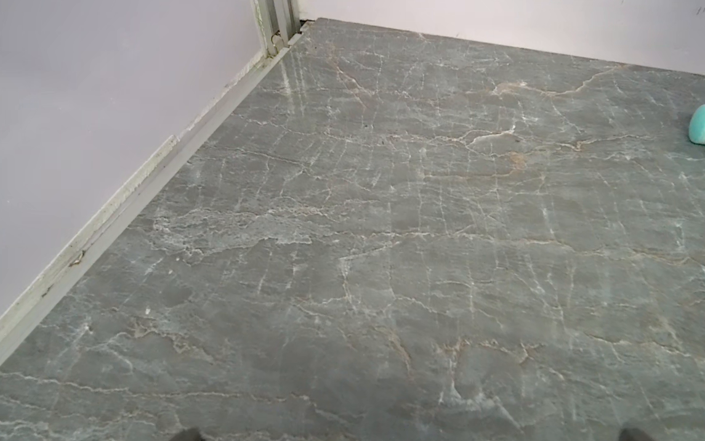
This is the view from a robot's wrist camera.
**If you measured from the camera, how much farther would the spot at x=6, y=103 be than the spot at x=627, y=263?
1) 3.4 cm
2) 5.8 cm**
1) 3.4 cm

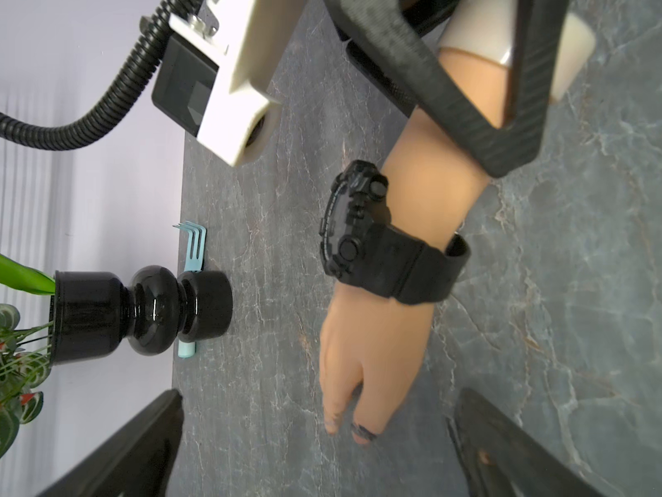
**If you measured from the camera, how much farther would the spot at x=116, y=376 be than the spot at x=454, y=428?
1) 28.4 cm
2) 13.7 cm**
1) 28.4 cm

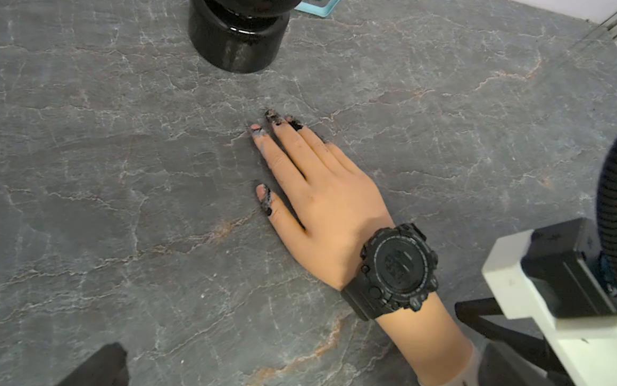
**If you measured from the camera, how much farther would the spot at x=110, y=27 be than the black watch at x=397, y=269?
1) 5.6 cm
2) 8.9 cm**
1) 5.6 cm

